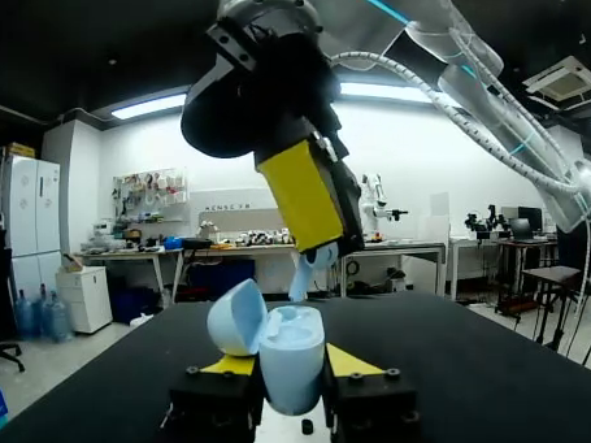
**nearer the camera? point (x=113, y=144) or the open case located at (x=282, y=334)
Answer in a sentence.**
The open case located at (x=282, y=334) is closer to the camera.

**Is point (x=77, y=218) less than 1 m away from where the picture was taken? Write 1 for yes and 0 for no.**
0

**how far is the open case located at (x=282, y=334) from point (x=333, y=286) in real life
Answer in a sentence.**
They're about 2.72 m apart.

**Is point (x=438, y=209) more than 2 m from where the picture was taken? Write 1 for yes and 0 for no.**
1

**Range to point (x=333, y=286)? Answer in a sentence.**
It's about 2.71 m away.

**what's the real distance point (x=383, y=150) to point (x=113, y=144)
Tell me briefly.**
3.64 m or so.

